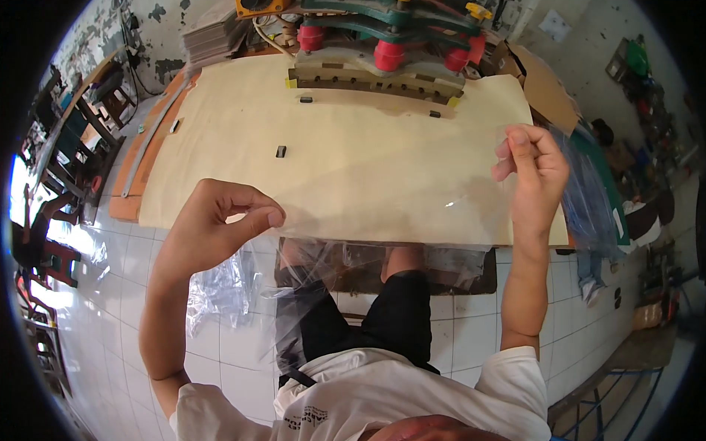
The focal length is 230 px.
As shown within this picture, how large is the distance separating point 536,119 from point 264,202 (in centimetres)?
66.9

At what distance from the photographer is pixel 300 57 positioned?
0.908 ft

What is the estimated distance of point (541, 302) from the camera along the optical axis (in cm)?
24.1

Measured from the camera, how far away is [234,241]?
0.17m

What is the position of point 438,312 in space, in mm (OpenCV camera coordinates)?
(453, 491, 1102)

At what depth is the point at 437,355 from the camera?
1042 mm

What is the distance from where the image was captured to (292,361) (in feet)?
1.35

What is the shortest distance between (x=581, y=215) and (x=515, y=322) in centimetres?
36.5

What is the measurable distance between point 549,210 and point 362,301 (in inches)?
41.28

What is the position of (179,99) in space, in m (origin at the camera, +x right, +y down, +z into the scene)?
(-0.463, -0.324, 0.414)

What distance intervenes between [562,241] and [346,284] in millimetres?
963

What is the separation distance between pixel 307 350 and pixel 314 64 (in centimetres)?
59.5

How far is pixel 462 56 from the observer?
0.865 feet

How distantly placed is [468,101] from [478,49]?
21.9cm

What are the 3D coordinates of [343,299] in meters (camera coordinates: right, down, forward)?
(-0.051, 0.398, 1.113)

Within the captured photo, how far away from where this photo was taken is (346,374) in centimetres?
38.9

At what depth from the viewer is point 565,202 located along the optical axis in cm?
38.5

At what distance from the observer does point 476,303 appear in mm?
1131
